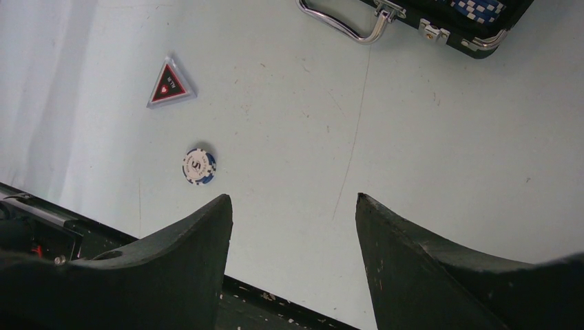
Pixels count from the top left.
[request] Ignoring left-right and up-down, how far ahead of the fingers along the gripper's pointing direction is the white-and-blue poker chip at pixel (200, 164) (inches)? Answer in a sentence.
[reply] Along the gripper's pointing direction, the white-and-blue poker chip at pixel (200, 164) lies ahead of the fingertips by 5.5in.
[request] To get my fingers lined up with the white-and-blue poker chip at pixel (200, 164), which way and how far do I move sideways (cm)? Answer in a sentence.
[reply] Laterally, the white-and-blue poker chip at pixel (200, 164) lies away from the gripper tips by 11.0cm left.
